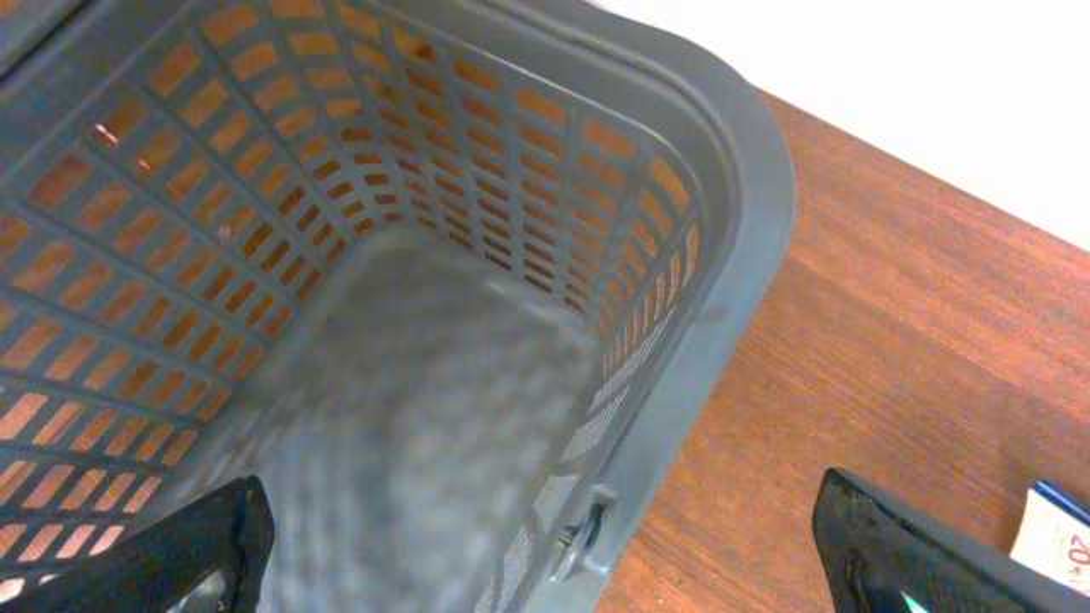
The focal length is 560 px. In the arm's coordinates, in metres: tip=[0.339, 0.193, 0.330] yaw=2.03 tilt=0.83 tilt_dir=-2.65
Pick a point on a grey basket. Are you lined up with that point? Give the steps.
Grey basket: at (395, 223)
Going straight down, the gripper lands at: (551, 511)
Offset right in the image: about -0.131 m
Offset up in the image: about 0.222 m
Image right, in the arm's axes = (cos(yaw), sin(yaw)) = (cos(2.03), sin(2.03)) = (-0.443, 0.896)
Image up, in the arm's axes = (-sin(yaw), cos(yaw)) = (-0.896, -0.443)
Move = offset right * image right + offset up * image up = -0.131 * (-0.443, 0.896) + 0.222 * (-0.896, -0.443) = (-0.141, -0.216) m
Target = tip + move = (0.339, 0.193) + (-0.141, -0.216) = (0.198, -0.023) m
Distance to move = sqrt((-0.141)^2 + (-0.216)^2) = 0.258 m
Lined up (within 0.02 m)? 0.258 >= 0.02, so no
